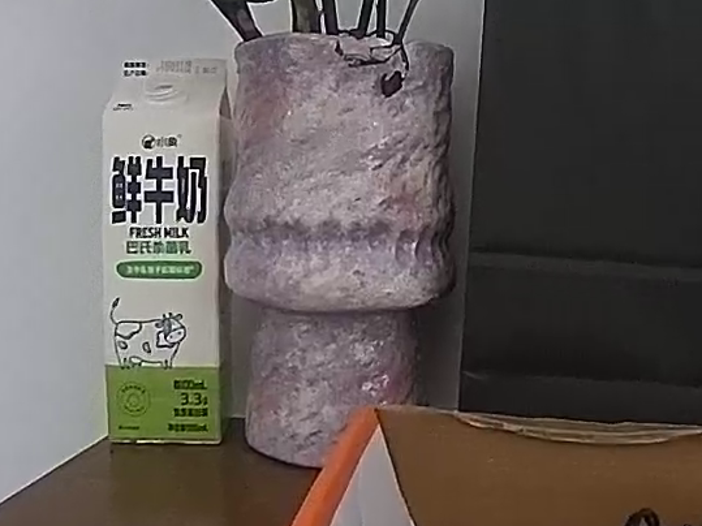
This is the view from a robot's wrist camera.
To centre the milk carton @ <162, 125> in the shot, which way should the camera pan, left or right? -> left
Which border of the image, right or left, is nearer to the milk carton @ <162, 125>? -> left
